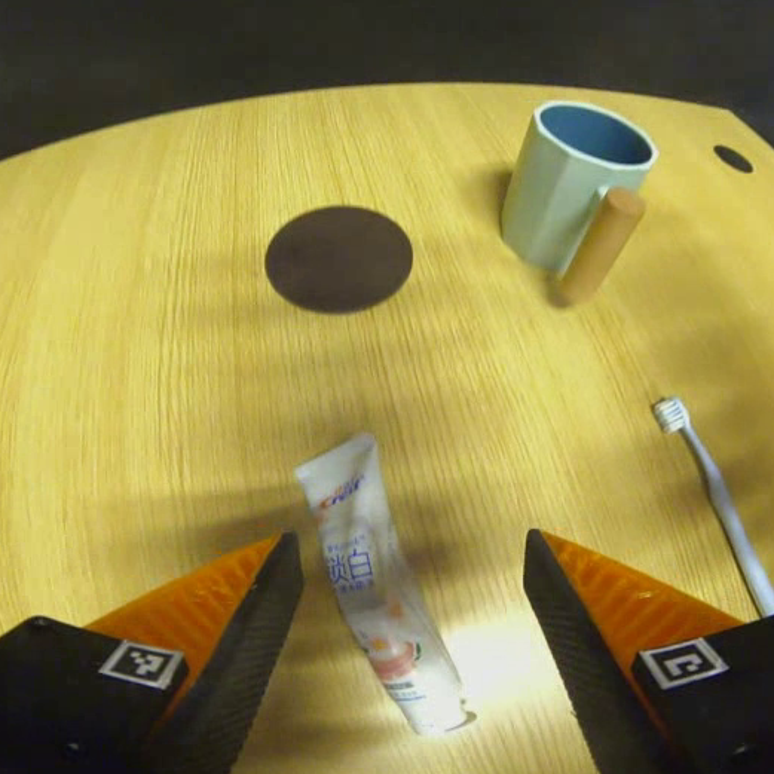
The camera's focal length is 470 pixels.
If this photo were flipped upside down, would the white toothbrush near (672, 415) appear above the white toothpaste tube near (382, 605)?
No
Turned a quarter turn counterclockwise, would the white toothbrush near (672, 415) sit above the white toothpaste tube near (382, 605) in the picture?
Yes
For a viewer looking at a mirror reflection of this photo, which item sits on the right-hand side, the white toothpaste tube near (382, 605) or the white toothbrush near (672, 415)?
The white toothpaste tube
